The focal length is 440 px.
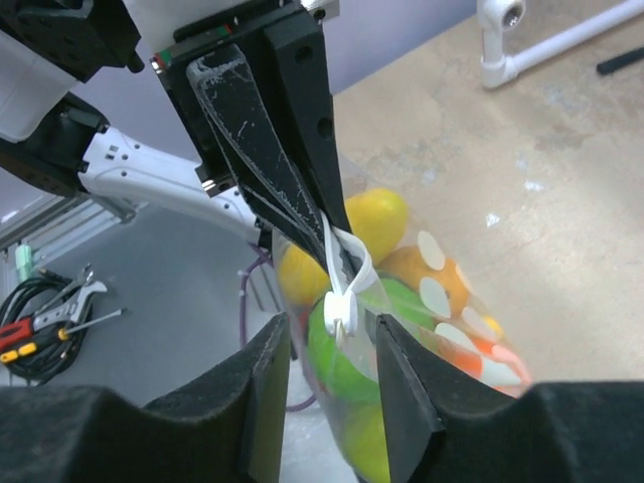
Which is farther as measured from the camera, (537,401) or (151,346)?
(151,346)

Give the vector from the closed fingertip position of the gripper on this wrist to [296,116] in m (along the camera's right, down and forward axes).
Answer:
(-0.014, -0.080, 0.033)

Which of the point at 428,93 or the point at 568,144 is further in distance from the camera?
the point at 428,93

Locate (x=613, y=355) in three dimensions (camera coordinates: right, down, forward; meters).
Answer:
(0.308, 0.121, 0.444)

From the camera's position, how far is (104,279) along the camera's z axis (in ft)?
2.358

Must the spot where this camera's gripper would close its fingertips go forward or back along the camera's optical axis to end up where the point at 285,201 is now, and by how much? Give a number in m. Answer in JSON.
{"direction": "forward", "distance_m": 0.049}

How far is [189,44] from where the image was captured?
16.4 centimetres

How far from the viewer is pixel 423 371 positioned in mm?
89

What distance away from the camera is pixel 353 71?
0.744m

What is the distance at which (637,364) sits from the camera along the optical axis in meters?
0.434

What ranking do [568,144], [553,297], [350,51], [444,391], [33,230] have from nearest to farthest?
[444,391], [553,297], [568,144], [350,51], [33,230]

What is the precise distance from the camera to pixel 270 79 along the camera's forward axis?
17.7 centimetres

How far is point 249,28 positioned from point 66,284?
695mm

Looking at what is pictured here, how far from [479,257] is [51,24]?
47.3cm

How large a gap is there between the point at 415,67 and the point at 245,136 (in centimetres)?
60.6

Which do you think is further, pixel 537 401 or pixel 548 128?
pixel 548 128

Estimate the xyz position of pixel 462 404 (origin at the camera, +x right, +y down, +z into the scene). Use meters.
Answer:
(0.023, 0.026, 0.069)

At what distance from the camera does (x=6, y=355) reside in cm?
66.9

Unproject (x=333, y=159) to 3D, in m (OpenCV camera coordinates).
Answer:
(0.005, -0.037, 0.198)

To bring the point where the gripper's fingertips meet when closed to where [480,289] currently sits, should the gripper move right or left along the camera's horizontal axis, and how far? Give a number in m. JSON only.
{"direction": "right", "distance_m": 0.188}

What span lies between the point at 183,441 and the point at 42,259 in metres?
0.884

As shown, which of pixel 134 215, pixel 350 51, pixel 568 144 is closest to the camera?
pixel 568 144

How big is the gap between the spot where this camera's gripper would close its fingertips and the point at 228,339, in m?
0.480

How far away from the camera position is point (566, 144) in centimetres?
56.3

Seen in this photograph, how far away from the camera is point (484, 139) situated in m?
0.607

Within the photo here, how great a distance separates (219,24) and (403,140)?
0.514 m

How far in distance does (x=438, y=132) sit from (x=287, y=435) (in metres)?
0.460
